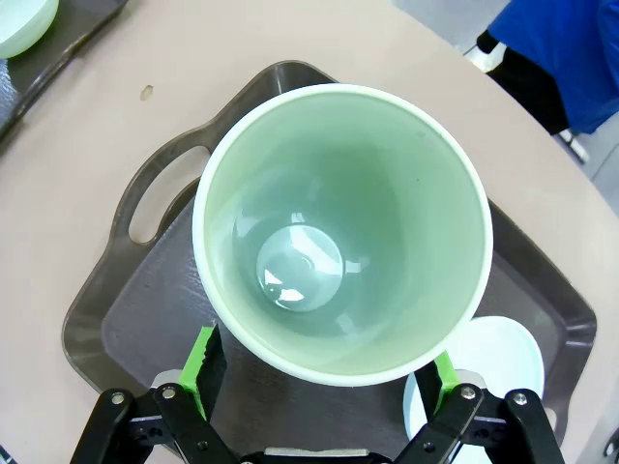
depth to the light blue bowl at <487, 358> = 20.9 cm
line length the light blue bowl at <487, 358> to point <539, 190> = 18.8 cm
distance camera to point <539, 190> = 29.7 cm
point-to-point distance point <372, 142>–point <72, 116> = 27.9 cm
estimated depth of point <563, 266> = 28.9 cm
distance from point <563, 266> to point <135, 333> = 38.7 cm
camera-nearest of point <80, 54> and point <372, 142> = point <372, 142>
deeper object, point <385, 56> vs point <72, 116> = point <385, 56>
